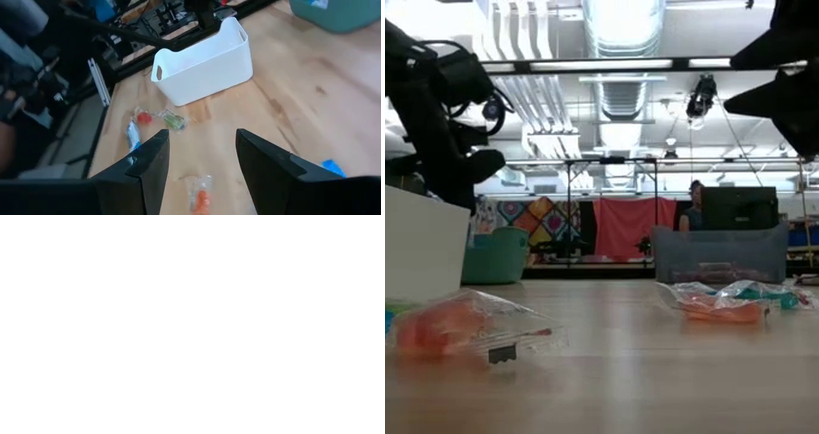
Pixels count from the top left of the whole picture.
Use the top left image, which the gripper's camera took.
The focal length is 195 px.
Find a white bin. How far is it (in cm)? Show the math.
Position in the image: (202, 62)
Endpoints: (158, 86), (248, 43)
Span in the image = √((248 − 158)² + (86 − 43)²) = 100 px
Actual span ≈ 17.7 cm
Depth = focal length × actual span / span in the image = 195 × 17.7 / 100 = 34.5 cm
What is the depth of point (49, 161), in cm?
224.4
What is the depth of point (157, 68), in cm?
42.7
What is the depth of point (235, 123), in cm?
31.7
